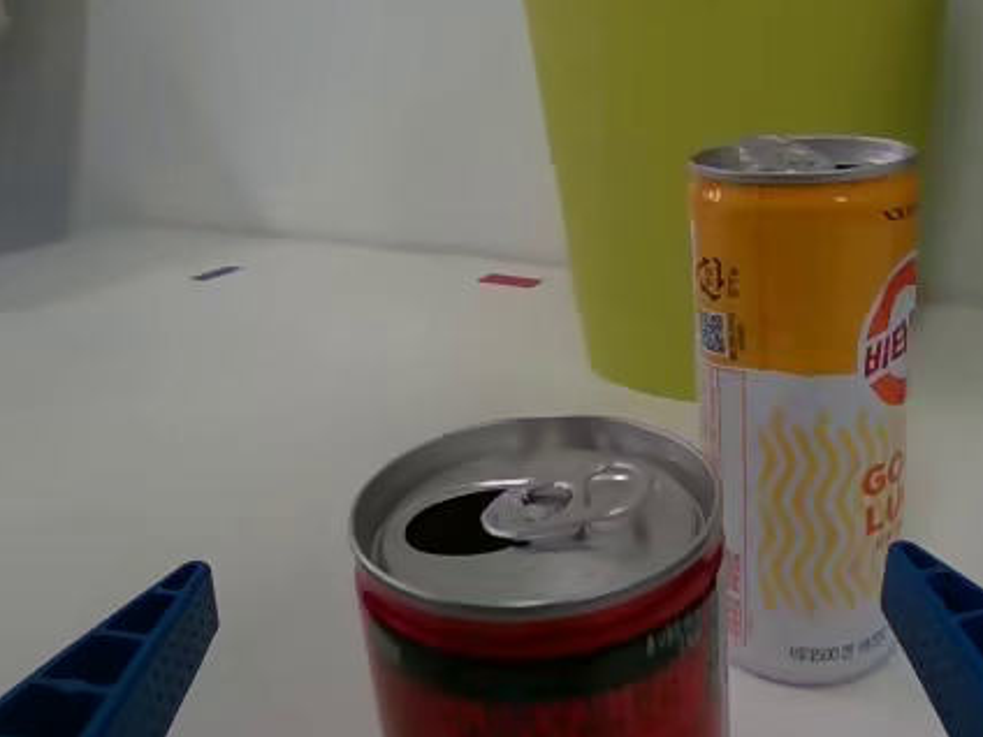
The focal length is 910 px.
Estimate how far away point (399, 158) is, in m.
0.681
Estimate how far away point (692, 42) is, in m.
0.341
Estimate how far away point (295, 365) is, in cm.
48.8
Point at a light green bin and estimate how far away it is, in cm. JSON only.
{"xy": [738, 56], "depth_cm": 33.9}
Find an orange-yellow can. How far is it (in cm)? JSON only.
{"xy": [805, 406], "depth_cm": 20.4}
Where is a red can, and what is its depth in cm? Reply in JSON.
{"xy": [548, 728], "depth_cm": 10.8}
